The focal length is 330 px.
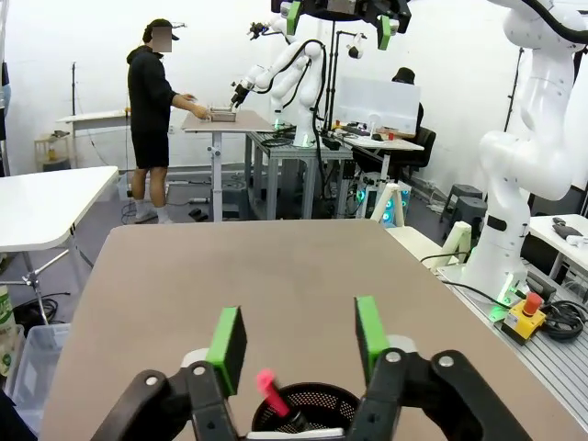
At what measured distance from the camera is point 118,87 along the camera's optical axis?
312.0 centimetres

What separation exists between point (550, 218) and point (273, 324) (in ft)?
4.196

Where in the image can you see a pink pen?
[268,387]

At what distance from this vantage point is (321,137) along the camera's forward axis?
2.439 meters

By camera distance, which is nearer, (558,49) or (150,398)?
(150,398)

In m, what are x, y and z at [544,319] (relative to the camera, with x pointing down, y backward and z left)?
(0.209, -0.588, -0.562)

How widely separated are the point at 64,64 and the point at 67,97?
0.399 m

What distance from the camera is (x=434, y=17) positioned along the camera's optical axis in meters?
3.267

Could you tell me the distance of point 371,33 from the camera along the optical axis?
369.3 centimetres

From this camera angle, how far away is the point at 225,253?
588 millimetres

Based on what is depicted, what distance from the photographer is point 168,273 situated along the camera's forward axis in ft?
1.670

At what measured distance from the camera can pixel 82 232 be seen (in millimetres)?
2503

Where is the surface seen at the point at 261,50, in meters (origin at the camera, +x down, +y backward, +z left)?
(-2.042, -3.462, 0.405)

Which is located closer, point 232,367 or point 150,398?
point 150,398

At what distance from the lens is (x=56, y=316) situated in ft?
4.921

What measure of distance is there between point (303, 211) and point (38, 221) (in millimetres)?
1954

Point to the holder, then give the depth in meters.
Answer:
[313, 406], 0.232 meters

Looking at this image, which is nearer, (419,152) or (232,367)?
(232,367)

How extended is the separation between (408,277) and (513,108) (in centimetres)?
290.3
